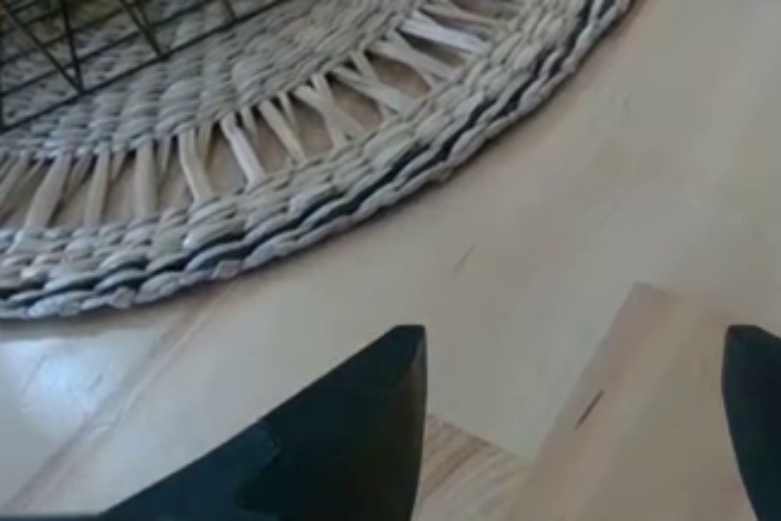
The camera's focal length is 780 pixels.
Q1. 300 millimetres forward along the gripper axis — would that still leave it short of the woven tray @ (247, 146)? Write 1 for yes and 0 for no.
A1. 0

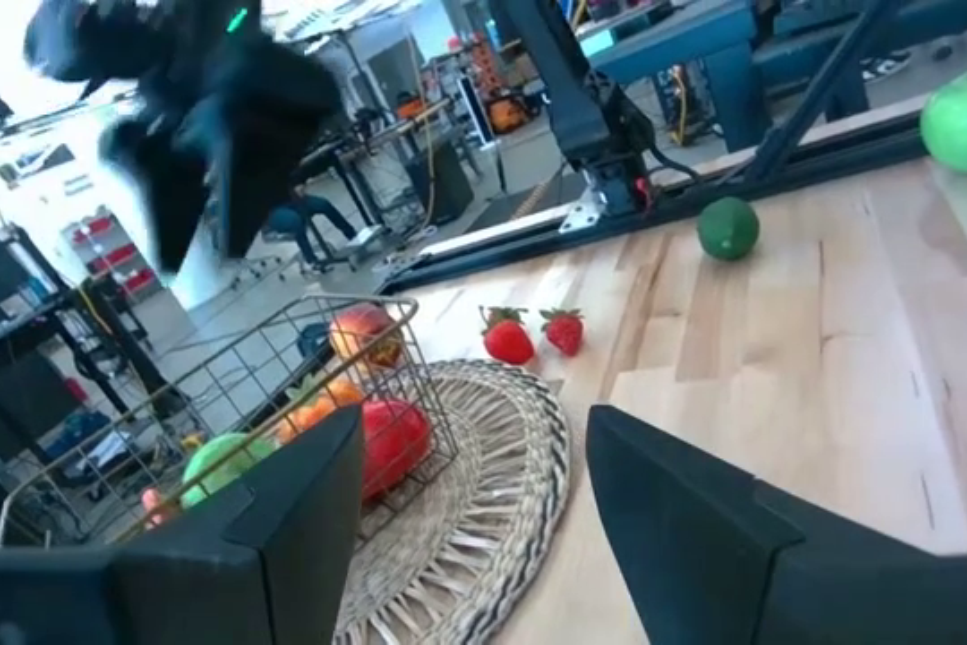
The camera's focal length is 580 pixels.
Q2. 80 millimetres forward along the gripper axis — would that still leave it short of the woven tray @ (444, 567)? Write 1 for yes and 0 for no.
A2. 1

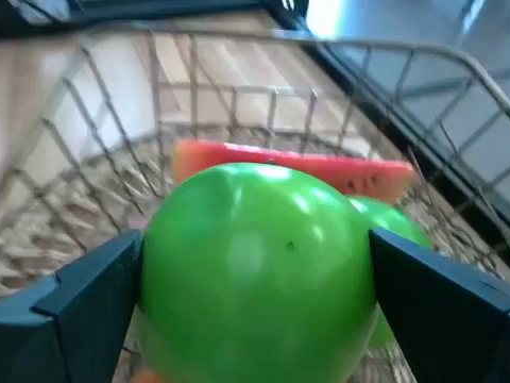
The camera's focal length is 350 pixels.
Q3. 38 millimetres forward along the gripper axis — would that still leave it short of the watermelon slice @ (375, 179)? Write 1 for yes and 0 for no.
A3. 1

